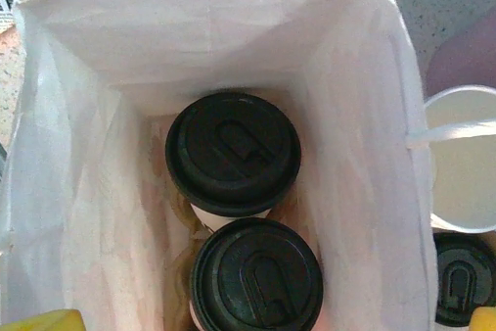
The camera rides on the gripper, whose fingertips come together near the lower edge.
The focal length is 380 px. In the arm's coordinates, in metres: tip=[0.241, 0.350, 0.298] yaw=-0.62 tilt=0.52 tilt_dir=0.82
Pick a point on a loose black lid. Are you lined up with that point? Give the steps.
Loose black lid: at (465, 281)
Spot straight below the gripper: (257, 253)
Gap right in the image ≈ 0.197 m
Gap up in the image ≈ -0.041 m
Image right, in the arm's axes = (cos(yaw), sin(yaw)) = (cos(-0.62), sin(-0.62)) = (0.814, -0.581)
Image up, in the arm's axes = (-sin(yaw), cos(yaw)) = (0.581, 0.814)
Move = gap right × image right + gap up × image up = 0.197 × (0.814, -0.581) + (-0.041) × (0.581, 0.814) = (0.137, -0.148) m
New position = tip + move = (0.241, 0.350) + (0.137, -0.148) = (0.378, 0.202) m
Distance to move = √(0.137² + (-0.148)²) = 0.202 m
Lined up (within 0.02 m)? 0.202 ≥ 0.02, so no
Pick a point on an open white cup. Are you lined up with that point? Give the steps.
Open white cup: at (484, 157)
Spot straight below the gripper: (257, 253)
Gap right in the image ≈ 0.155 m
Gap up in the image ≈ 0.062 m
Image right, in the arm's axes = (cos(yaw), sin(yaw)) = (cos(-0.62), sin(-0.62)) = (0.814, -0.581)
Image up, in the arm's axes = (-sin(yaw), cos(yaw)) = (0.581, 0.814)
Move = gap right × image right + gap up × image up = 0.155 × (0.814, -0.581) + 0.062 × (0.581, 0.814) = (0.162, -0.040) m
New position = tip + move = (0.241, 0.350) + (0.162, -0.040) = (0.403, 0.310) m
Distance to move = √(0.162² + (-0.040)²) = 0.167 m
Lined up (within 0.02 m)? 0.167 ≥ 0.02, so no
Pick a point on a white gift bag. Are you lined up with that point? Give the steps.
White gift bag: at (202, 16)
Spot straight below the gripper: (257, 253)
Gap right in the image ≈ -0.025 m
Gap up in the image ≈ 0.105 m
Image right, in the arm's axes = (cos(yaw), sin(yaw)) = (cos(-0.62), sin(-0.62)) = (0.814, -0.581)
Image up, in the arm's axes = (-sin(yaw), cos(yaw)) = (0.581, 0.814)
Move = gap right × image right + gap up × image up = -0.025 × (0.814, -0.581) + 0.105 × (0.581, 0.814) = (0.041, 0.100) m
New position = tip + move = (0.241, 0.350) + (0.041, 0.100) = (0.282, 0.450) m
Distance to move = √(0.041² + 0.100²) = 0.108 m
Lined up (within 0.02 m)? 0.108 ≥ 0.02, so no
